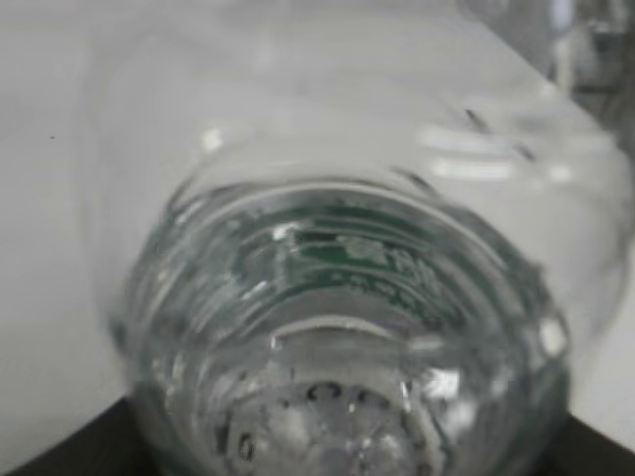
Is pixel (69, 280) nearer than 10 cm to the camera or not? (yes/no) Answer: No
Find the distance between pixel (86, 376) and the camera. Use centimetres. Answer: About 19.1 cm
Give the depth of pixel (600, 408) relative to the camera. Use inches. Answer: About 7.9 in
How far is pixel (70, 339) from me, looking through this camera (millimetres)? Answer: About 201 mm
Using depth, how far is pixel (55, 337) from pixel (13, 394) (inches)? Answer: About 1.0 in
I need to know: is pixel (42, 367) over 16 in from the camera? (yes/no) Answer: No
